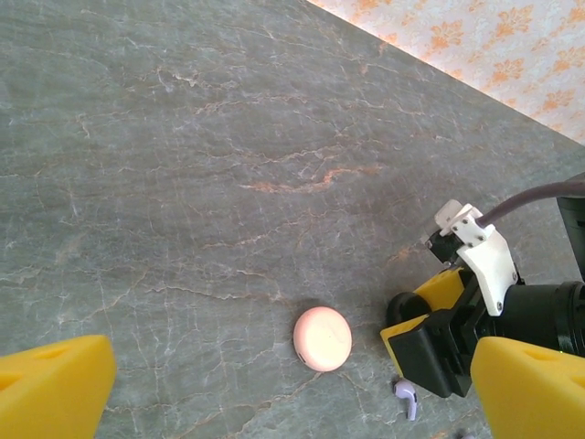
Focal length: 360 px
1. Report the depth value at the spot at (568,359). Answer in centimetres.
About 7.5 cm.
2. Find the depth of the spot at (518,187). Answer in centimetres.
That's 54.7 cm.
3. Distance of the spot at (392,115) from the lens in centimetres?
The camera is 47.0 cm from the spot at (392,115).
